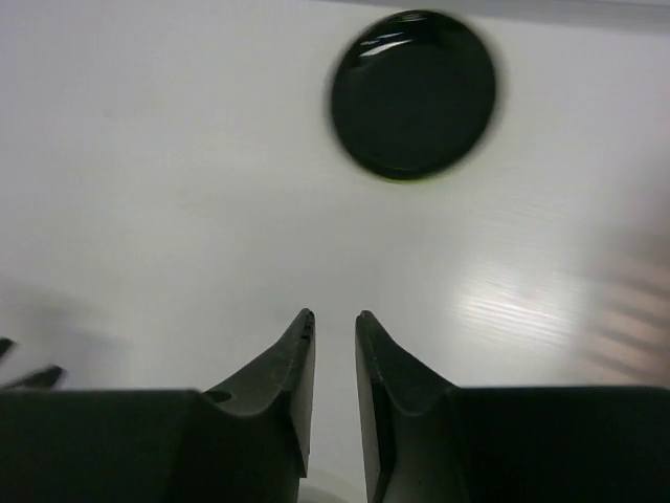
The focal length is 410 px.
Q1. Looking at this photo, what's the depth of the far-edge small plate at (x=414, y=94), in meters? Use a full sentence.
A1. From the viewpoint of this photo, the far-edge small plate at (x=414, y=94) is 0.353 m away.

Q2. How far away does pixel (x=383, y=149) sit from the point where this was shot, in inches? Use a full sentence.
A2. Relative to the camera, pixel (x=383, y=149) sits at a depth of 14.2 in.

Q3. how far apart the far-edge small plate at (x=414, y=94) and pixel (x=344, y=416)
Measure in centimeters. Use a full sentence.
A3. The far-edge small plate at (x=414, y=94) and pixel (x=344, y=416) are 29.1 cm apart.

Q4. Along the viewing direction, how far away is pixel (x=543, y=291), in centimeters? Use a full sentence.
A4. The z-distance from the camera to pixel (x=543, y=291) is 33.7 cm.

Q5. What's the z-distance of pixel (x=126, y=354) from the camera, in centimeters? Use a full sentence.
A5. From the viewpoint of this photo, pixel (x=126, y=354) is 43.2 cm away.

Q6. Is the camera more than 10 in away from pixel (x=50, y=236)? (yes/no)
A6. Yes

